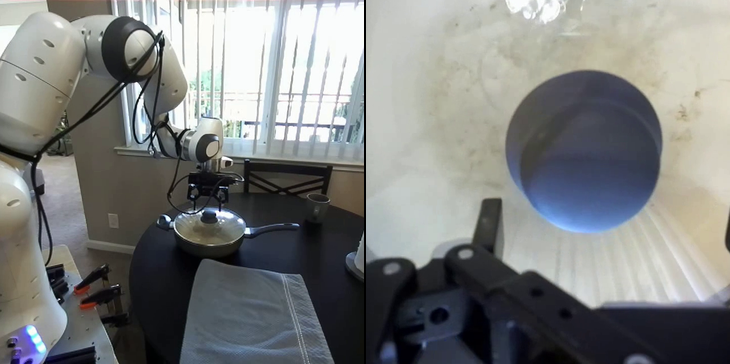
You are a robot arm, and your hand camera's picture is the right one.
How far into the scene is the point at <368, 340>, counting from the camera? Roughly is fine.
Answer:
8 cm
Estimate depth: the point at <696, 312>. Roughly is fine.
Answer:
10 cm
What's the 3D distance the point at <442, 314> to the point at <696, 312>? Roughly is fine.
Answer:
7 cm
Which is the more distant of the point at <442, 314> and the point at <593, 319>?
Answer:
The point at <442, 314>
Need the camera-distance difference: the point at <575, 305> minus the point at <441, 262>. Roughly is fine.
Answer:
-3 cm
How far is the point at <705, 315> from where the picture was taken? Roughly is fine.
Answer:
10 cm
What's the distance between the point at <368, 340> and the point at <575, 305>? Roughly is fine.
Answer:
4 cm
